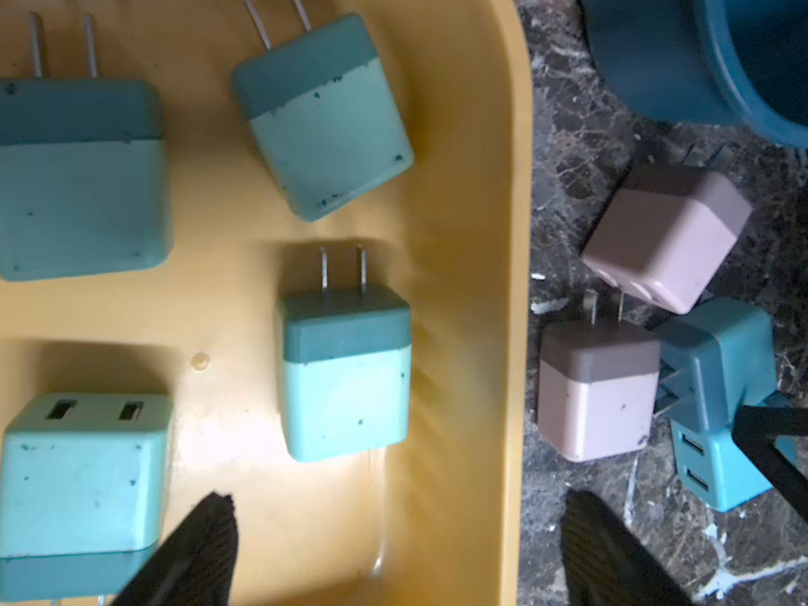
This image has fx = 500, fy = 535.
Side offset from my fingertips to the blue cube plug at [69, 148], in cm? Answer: From here, 8 centimeters to the left.
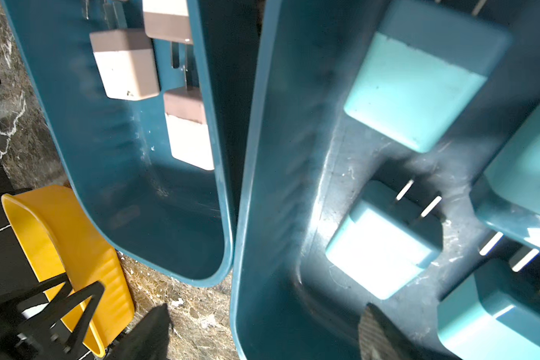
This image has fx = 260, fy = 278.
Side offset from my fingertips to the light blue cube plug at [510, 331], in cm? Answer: From here, 11 centimeters to the right.
